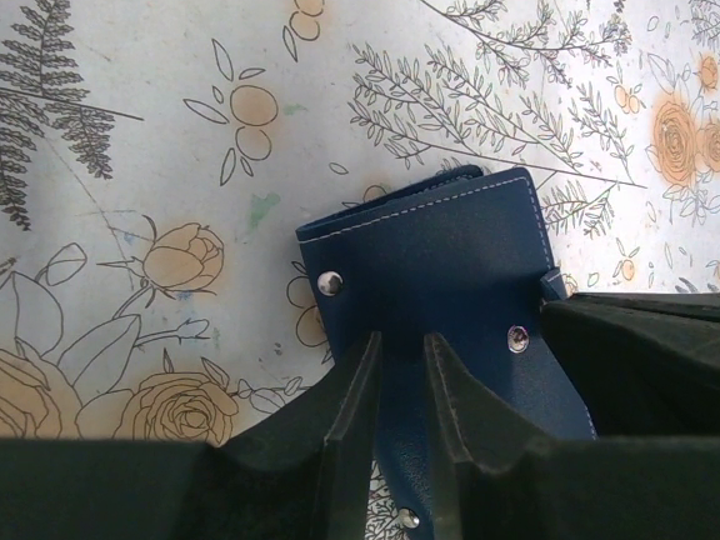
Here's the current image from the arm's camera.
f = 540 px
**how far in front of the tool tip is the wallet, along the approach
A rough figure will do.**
0.02 metres more.

